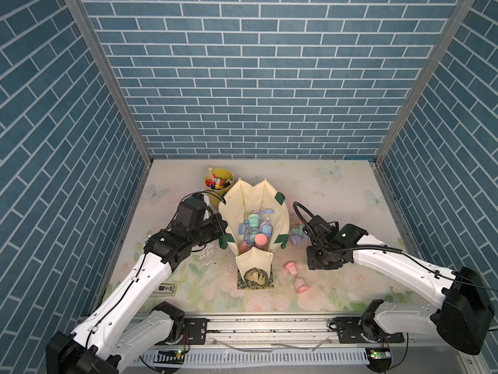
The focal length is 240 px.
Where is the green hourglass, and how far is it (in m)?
(253, 218), 0.928 m
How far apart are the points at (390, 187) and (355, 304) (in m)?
0.626
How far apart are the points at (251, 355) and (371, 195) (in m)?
0.808
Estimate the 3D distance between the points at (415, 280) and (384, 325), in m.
0.245
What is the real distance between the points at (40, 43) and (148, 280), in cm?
68.0
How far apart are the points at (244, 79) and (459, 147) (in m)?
0.779
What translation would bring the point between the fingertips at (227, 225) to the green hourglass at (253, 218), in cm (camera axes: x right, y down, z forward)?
8.5, 0.2, 14.8
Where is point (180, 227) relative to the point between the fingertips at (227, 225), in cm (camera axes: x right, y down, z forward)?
-8.6, -3.2, -20.6
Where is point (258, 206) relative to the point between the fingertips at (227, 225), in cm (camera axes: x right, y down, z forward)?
10.6, -4.0, 20.6
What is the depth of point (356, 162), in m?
1.250
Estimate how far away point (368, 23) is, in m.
0.799
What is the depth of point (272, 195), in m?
0.860
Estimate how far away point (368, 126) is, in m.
1.121
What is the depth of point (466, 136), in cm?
75.6
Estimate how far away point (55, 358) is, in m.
0.377
